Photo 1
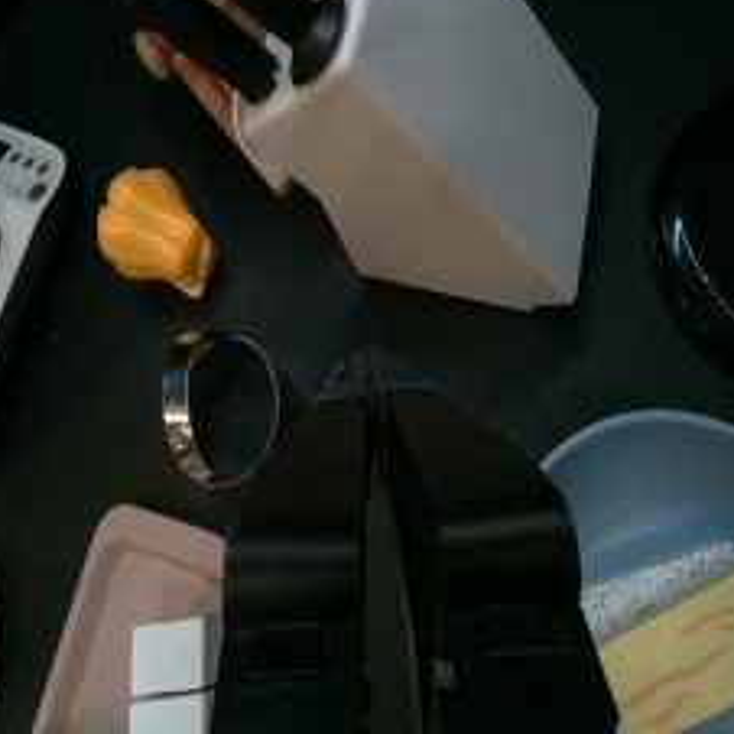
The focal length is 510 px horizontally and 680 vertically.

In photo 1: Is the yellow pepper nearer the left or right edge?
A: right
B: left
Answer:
B
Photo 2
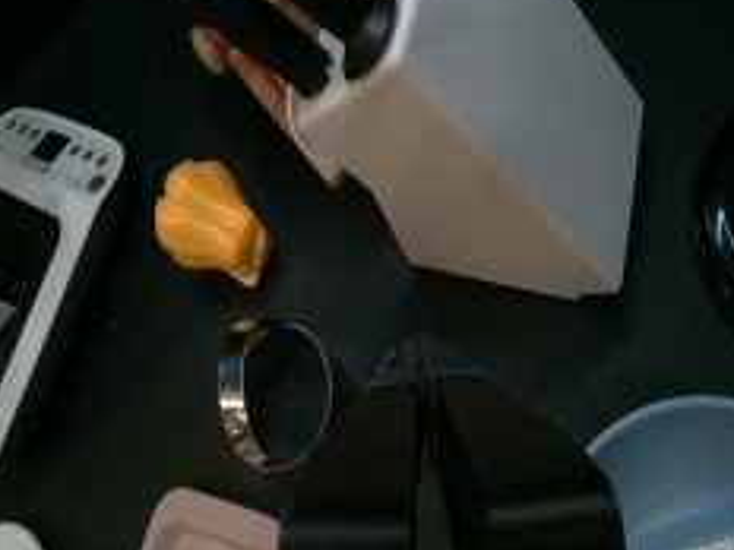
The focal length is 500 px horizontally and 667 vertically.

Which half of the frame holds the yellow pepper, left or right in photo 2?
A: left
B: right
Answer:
A
